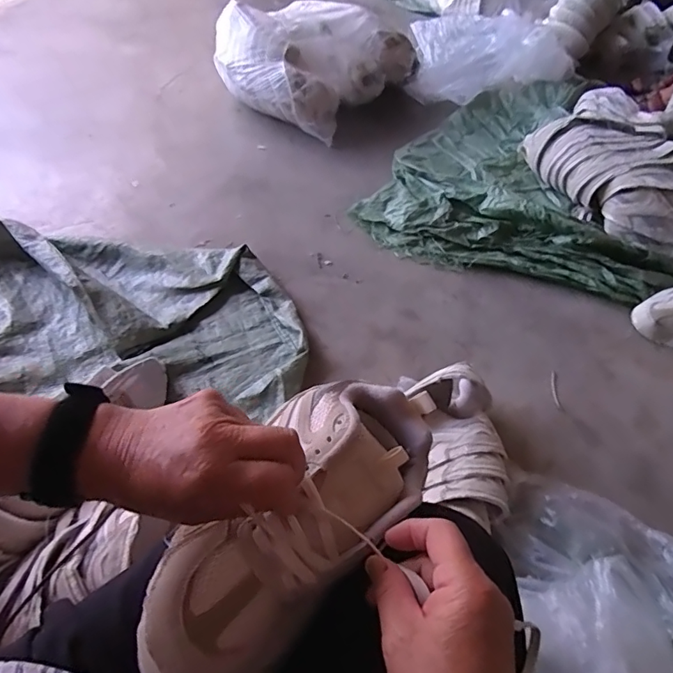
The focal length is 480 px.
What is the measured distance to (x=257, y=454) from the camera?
0.907 ft

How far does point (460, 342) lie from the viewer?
95.1cm

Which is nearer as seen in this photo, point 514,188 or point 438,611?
point 438,611

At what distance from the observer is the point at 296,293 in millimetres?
1012

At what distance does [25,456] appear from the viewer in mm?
277

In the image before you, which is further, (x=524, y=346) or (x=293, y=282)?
(x=293, y=282)

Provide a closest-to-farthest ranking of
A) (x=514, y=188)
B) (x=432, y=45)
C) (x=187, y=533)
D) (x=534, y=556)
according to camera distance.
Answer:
1. (x=187, y=533)
2. (x=534, y=556)
3. (x=514, y=188)
4. (x=432, y=45)

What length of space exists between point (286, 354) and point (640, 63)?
149.5 centimetres

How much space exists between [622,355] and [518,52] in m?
0.950

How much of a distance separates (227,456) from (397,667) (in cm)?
13.7

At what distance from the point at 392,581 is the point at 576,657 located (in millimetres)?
356

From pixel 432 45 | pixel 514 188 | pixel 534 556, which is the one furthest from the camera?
pixel 432 45

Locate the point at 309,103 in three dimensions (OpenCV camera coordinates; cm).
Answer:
(-6.8, -58.3, 119.9)

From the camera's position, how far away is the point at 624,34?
4.807ft

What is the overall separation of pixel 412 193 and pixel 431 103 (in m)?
0.504

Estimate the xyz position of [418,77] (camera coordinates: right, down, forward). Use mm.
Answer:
(244, -764, 1402)

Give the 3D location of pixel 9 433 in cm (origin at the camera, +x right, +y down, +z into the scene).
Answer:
(-18.0, 5.3, 27.1)

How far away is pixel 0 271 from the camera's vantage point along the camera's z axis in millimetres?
1005

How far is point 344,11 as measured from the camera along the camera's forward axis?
1.336 m

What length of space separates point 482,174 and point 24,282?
3.468ft

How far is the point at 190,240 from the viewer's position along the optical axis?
3.511 ft

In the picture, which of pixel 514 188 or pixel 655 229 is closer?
pixel 655 229

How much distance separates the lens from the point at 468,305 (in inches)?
38.93
